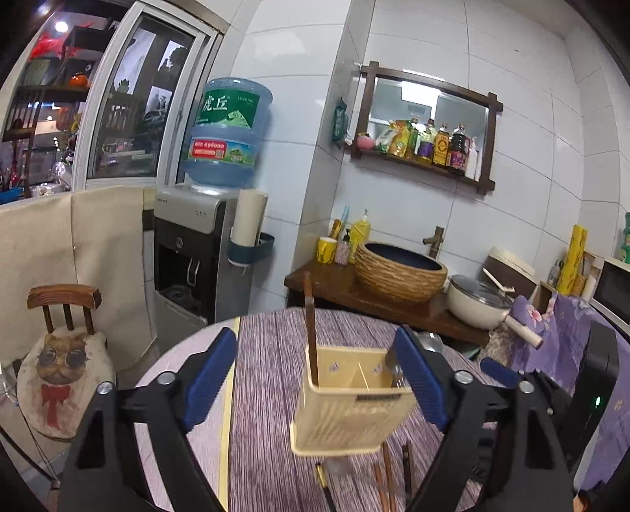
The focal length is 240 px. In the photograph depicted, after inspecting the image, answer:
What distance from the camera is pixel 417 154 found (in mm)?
943

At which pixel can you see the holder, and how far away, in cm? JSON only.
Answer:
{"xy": [350, 401], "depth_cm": 21.0}

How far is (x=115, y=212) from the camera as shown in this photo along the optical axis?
0.577m

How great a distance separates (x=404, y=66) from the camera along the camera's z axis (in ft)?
2.899

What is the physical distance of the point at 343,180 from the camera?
1151 mm

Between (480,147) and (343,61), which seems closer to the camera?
(343,61)

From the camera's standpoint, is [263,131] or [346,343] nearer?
[346,343]

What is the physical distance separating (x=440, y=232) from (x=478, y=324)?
1.511 ft

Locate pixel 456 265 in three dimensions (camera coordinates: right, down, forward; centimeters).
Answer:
(70.3, 0.6, 106.4)

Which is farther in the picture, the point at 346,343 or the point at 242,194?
the point at 242,194

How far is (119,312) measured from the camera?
664mm

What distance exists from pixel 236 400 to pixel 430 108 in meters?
1.344

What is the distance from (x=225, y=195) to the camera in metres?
0.685

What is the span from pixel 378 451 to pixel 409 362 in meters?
0.286

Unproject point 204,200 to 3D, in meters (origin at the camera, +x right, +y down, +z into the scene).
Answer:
(-0.322, -0.186, 0.633)

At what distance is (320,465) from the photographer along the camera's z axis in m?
0.236

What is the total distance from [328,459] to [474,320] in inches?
26.98

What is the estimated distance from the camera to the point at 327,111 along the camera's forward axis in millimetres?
764
